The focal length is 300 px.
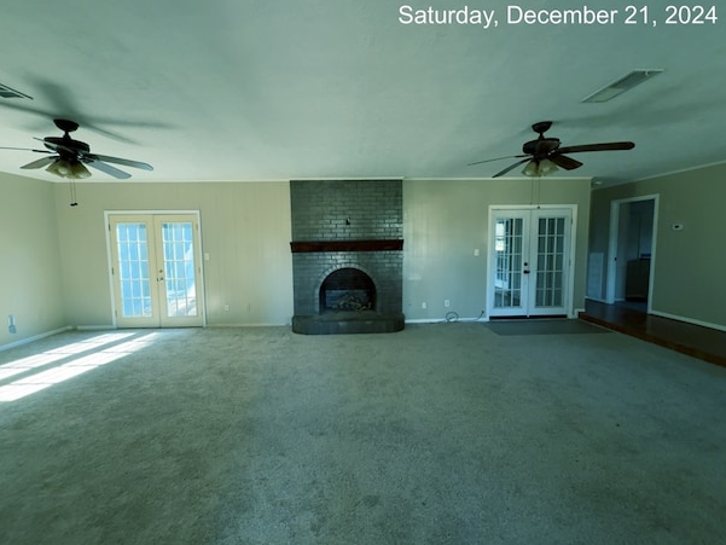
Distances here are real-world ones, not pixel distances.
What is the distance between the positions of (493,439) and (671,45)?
9.08ft

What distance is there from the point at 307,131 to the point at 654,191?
6.48 metres

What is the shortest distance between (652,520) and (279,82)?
135 inches

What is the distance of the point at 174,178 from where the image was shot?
5028 millimetres

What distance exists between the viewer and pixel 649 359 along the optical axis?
3870 millimetres

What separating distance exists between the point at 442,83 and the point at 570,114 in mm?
1390

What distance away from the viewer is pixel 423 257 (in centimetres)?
557

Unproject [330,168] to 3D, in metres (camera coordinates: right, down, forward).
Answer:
(-0.50, -1.59, 4.55)

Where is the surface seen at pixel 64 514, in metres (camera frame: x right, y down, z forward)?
(-1.68, 1.36, 1.68)

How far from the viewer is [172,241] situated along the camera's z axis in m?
5.31

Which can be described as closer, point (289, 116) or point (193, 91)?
point (193, 91)

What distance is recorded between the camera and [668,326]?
16.1ft

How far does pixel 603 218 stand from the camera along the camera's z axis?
6692 millimetres

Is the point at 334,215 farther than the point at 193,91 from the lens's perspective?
Yes

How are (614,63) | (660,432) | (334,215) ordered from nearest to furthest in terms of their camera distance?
(614,63), (660,432), (334,215)

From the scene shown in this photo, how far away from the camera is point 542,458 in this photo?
7.03 ft

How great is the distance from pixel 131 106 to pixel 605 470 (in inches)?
173

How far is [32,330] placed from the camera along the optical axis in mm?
4656

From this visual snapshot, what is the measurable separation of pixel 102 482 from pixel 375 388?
7.17ft

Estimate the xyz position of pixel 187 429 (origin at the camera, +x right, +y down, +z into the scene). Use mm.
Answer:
(-1440, 1284, 2462)

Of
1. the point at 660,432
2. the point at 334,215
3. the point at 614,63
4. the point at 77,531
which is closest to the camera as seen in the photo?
the point at 77,531

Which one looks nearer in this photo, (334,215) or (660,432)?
(660,432)

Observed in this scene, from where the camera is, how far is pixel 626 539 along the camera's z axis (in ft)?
5.17
